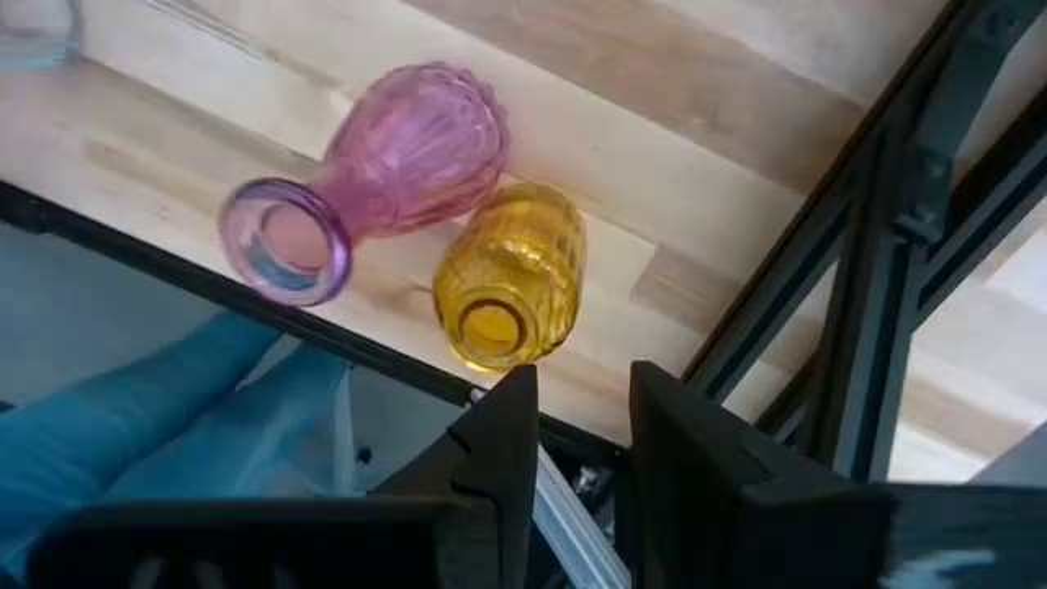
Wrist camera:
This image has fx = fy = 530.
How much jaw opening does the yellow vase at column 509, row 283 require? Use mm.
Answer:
60 mm
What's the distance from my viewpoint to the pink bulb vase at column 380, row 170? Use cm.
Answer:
17.5 cm
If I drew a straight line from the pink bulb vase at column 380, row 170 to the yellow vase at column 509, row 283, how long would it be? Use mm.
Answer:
60 mm
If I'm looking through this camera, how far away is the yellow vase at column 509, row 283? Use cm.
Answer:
19.7 cm
